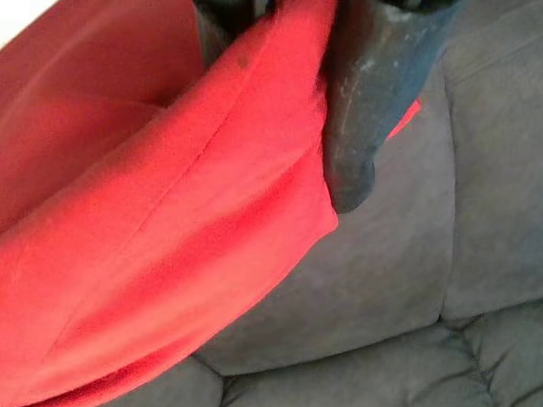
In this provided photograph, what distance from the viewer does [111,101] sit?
85 millimetres

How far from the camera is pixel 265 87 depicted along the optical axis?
0.05m

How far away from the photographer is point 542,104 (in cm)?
39.9

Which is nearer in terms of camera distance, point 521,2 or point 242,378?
point 521,2

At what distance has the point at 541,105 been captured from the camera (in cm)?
39.9

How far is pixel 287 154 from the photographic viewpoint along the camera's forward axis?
2.47 inches

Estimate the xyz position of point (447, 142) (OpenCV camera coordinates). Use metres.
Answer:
(0.208, -0.072, 0.429)

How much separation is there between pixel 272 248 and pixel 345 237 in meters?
0.41

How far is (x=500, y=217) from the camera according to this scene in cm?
48.8

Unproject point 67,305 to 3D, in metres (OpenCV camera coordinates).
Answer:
(-0.038, 0.019, 0.066)

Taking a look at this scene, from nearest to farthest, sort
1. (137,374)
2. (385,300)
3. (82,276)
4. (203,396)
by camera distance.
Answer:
(82,276)
(137,374)
(385,300)
(203,396)

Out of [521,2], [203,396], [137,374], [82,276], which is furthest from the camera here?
[203,396]

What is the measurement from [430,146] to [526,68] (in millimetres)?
123

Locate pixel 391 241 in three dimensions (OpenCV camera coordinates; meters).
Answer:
(0.163, 0.051, 0.494)

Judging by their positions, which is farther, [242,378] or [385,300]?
[242,378]

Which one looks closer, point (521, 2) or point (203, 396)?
point (521, 2)

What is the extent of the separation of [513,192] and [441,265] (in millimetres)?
155

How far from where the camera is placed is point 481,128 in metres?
0.42

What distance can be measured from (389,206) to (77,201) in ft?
1.43

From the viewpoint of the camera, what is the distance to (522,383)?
656 mm

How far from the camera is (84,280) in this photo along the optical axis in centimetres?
6.4

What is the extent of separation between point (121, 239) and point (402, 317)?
677 millimetres

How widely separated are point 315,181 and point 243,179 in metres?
0.02
